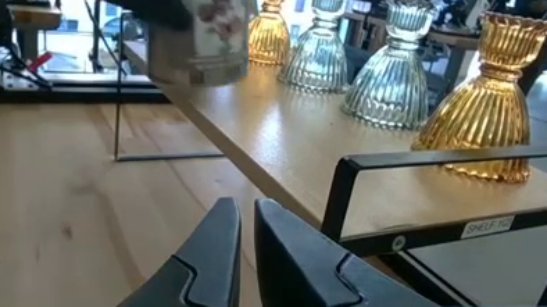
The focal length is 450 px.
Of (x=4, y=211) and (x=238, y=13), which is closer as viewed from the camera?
(x=238, y=13)

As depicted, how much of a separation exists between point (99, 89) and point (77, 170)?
0.277 metres

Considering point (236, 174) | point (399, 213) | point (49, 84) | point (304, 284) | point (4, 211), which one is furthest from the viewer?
point (49, 84)

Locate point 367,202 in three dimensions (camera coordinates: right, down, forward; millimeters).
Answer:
(44, 23, 227)

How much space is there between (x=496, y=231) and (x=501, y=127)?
69 millimetres

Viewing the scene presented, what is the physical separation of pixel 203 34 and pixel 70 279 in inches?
8.44

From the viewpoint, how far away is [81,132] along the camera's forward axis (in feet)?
1.958

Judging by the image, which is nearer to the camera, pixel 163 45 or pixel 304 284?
pixel 304 284

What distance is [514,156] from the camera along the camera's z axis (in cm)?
26.5

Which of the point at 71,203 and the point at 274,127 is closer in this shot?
the point at 274,127

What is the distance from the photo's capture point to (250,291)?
0.375m

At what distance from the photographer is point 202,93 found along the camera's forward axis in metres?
0.352

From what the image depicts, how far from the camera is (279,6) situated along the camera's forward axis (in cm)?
50.5

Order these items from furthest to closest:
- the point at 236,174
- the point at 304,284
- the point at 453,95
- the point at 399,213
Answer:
the point at 236,174, the point at 453,95, the point at 399,213, the point at 304,284

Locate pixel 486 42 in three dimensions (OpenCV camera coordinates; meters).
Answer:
(0.122, -0.065, 0.278)

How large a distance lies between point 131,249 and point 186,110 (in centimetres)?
14.5

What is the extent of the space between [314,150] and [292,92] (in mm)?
136

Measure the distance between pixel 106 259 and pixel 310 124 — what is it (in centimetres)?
20.5

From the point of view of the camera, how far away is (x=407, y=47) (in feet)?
1.164

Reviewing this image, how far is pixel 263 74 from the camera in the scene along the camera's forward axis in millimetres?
459

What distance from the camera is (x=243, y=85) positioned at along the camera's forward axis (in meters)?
0.404

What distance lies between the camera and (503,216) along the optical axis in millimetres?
242

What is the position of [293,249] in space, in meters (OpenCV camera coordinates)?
(0.003, 0.016, 0.079)
